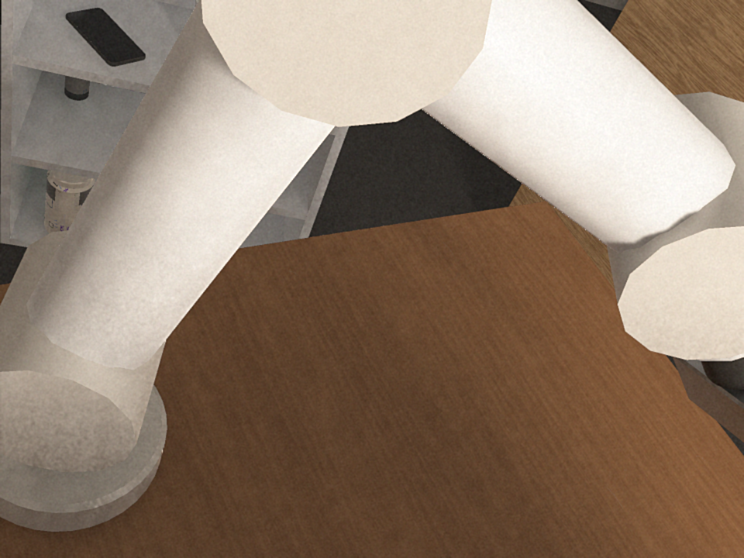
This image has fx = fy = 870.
Depth order question: does pixel 494,190 come after pixel 252,84 going away from the camera? Write 1 for yes and 0 for no. -> 1
Range to pixel 211,277? (Unit: centimetres) Tell me briefly. -> The image puts pixel 211,277 at a depth of 46.6 cm.
Checking: how far is pixel 656,70 from my camera right now? (Unit: centimetres) Use a full sentence. -> Relative to the camera, pixel 656,70 sits at a depth of 157.2 cm.
